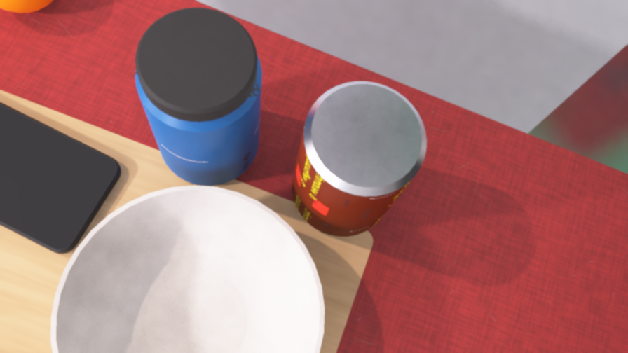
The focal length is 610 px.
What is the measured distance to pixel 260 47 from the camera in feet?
1.617

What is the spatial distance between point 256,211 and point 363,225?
75 mm

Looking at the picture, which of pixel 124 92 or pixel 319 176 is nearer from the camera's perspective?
pixel 319 176

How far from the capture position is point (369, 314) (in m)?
0.432

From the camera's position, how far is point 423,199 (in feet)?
1.524

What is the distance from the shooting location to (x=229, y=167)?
418mm

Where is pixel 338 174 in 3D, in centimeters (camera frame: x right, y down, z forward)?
(1.4, -0.1, 34.6)

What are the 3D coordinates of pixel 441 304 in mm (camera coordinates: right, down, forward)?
(92, 93, 440)

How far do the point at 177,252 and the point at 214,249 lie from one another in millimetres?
25

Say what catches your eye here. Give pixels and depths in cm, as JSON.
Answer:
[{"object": "jar", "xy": [201, 93], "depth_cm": 33.5}, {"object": "can", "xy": [356, 157], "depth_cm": 35.1}]

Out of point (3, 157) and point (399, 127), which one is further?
point (3, 157)

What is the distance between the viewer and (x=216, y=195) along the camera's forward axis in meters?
0.402

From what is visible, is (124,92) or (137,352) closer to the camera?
(137,352)

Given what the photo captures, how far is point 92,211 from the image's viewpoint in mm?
427

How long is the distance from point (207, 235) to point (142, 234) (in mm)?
43

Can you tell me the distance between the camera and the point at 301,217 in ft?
1.476

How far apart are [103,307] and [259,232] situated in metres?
0.113

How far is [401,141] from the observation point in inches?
14.05
